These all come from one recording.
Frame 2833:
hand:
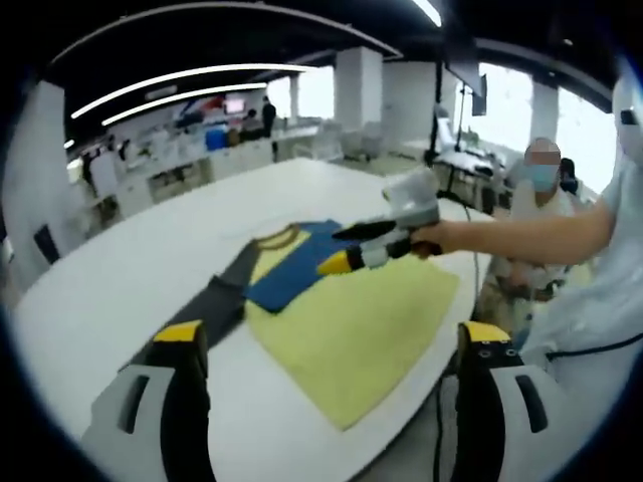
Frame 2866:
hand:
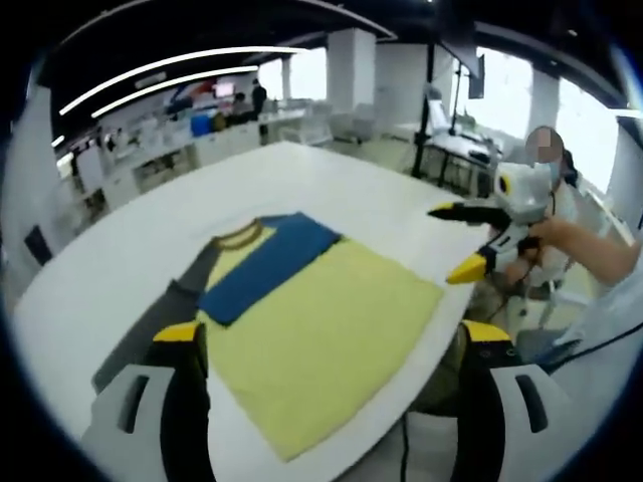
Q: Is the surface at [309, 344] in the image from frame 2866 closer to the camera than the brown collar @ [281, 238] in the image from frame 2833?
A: yes
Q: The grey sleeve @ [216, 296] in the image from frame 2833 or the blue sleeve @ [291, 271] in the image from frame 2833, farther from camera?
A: the blue sleeve
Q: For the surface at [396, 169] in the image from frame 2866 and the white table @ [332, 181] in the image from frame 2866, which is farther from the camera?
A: the surface at [396, 169] in the image from frame 2866
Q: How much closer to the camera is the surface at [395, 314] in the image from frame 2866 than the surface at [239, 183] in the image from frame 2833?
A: 629 mm
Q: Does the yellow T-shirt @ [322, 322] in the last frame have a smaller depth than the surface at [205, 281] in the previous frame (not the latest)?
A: yes
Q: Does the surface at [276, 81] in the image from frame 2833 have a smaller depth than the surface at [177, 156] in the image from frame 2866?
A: no
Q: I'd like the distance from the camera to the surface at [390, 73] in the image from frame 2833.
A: 3950 mm
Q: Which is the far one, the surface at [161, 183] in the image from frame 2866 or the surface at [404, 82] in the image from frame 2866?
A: the surface at [404, 82] in the image from frame 2866
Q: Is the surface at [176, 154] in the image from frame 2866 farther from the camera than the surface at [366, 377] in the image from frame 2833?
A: yes
